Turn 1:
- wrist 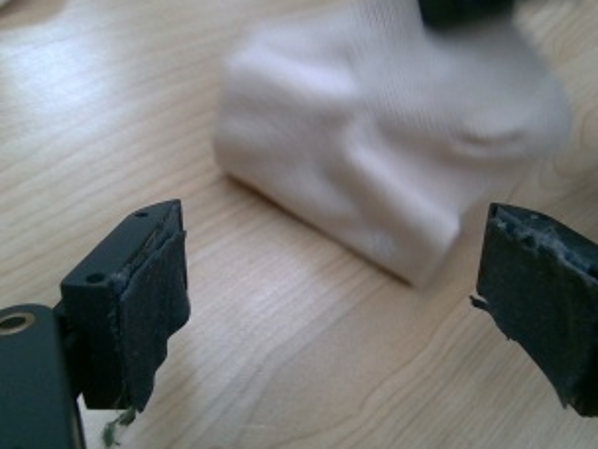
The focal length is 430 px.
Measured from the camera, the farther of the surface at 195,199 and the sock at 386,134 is the surface at 195,199.
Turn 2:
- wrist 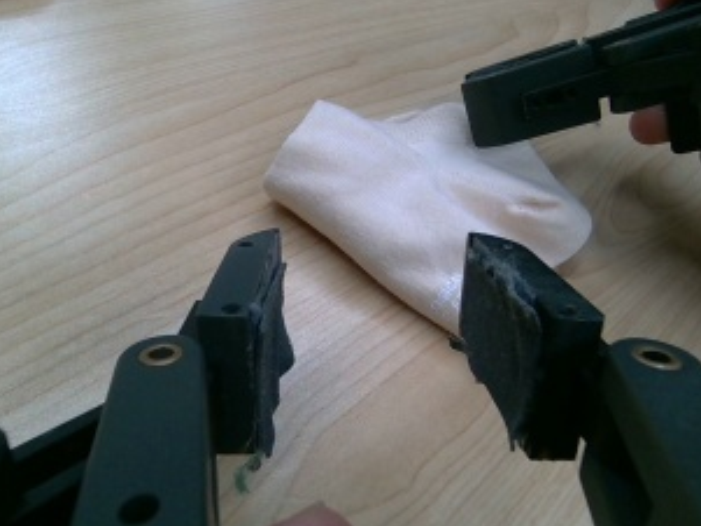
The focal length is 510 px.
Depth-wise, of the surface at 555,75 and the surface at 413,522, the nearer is the surface at 413,522.
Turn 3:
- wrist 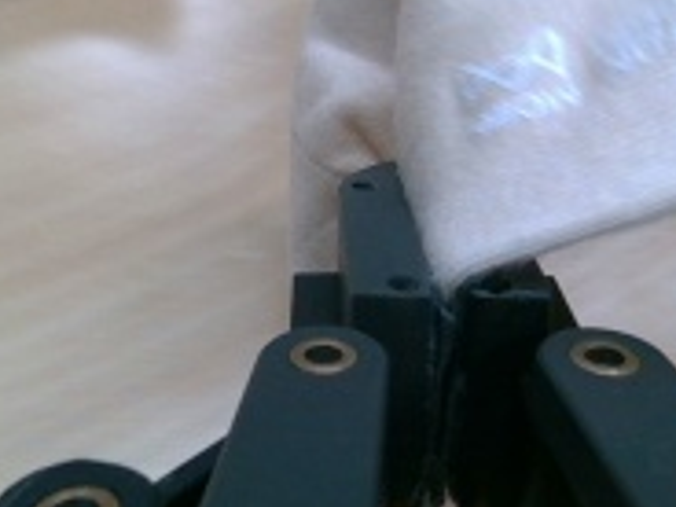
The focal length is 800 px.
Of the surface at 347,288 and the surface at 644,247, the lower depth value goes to the surface at 347,288.
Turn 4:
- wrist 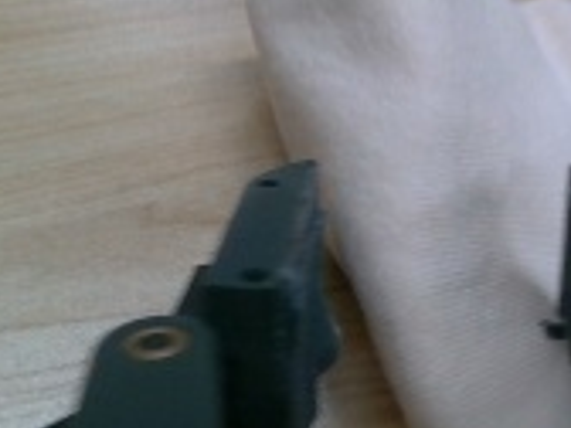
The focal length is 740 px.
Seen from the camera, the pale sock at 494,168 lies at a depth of 0.109 m.
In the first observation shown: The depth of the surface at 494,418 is 0.119 m.
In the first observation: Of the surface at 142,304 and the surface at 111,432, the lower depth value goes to the surface at 142,304.
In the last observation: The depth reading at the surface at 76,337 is 0.110 m.
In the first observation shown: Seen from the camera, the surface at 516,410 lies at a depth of 0.121 m.
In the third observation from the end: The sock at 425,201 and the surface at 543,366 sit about 0.086 m from each other.
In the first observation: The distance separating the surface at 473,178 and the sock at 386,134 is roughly 0.031 m.
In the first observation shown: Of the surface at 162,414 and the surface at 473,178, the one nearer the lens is the surface at 162,414.
